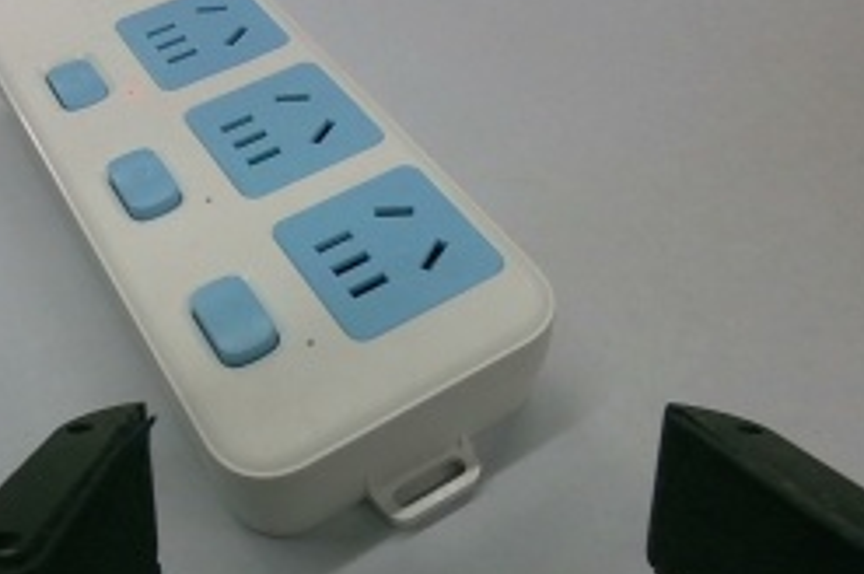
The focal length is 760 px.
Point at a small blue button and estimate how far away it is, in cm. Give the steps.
Location: (232, 316)
Edges: (206, 337), (260, 305)
Size in the image = sqrt((260 - 206)^2 + (337 - 305)^2) = 63 px
Actual size ≈ 1.2 cm
Depth = focal length * actual size / size in the image = 760 * 1.2 / 63 = 14.5 cm
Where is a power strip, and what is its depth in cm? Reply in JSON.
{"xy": [341, 306], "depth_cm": 14.3}
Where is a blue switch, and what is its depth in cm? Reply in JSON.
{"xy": [78, 85], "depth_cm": 17.9}
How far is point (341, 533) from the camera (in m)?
0.153
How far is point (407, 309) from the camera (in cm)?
14.2
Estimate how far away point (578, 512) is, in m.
0.154
